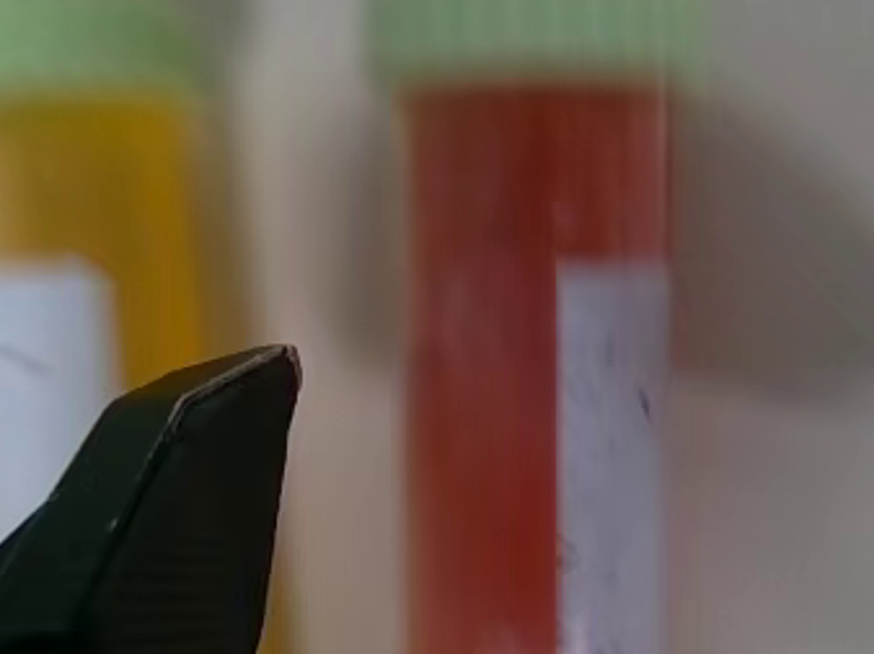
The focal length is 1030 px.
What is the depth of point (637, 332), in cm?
10.4
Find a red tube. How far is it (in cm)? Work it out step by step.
Pixel: (518, 482)
Endpoints: (409, 363), (665, 363)
Size in pixels = 665 - 409 = 256 px
True size ≈ 2.6 cm
Depth = focal length × true size / size in pixels = 1030 × 2.6 / 256 = 10.5 cm
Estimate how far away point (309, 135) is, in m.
0.118
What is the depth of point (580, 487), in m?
0.104
